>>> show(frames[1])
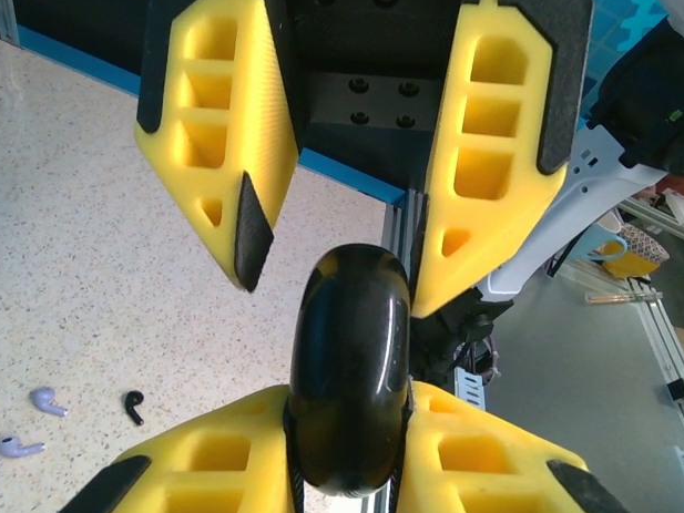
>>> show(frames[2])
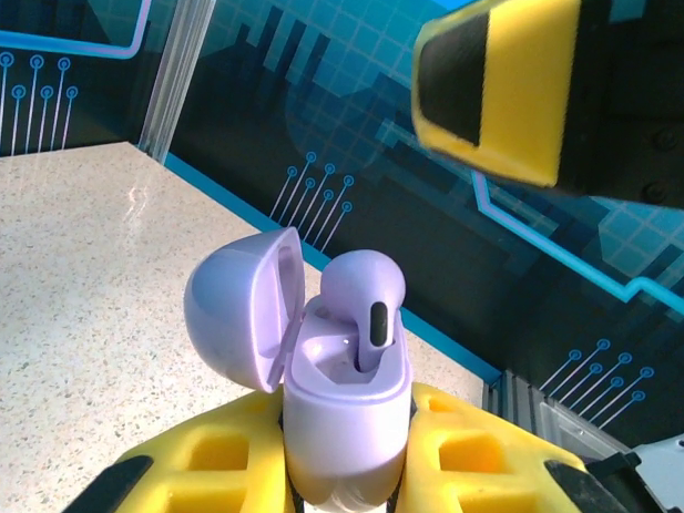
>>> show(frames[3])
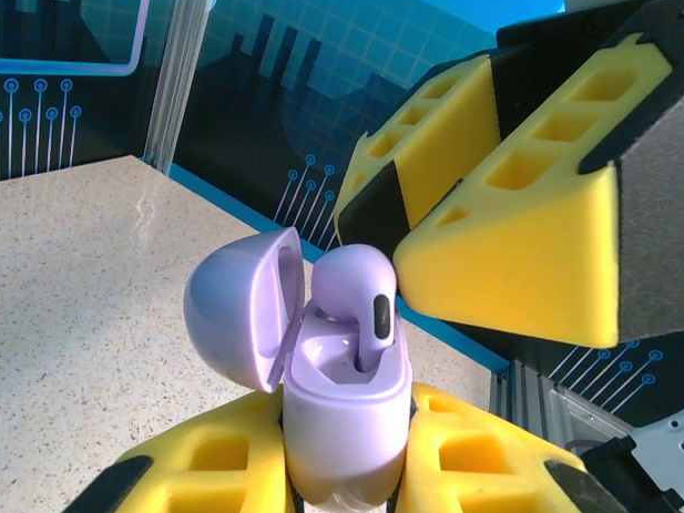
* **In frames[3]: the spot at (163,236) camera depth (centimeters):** 60.1
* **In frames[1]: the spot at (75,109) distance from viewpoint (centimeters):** 61.0
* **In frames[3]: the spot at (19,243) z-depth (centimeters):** 48.2
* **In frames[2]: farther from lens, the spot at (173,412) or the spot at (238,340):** spot at (173,412)
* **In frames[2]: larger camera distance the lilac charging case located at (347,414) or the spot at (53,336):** spot at (53,336)
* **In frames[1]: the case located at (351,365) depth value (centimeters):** 6.6
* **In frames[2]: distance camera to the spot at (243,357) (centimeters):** 7.0
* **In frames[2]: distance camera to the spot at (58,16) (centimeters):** 51.3
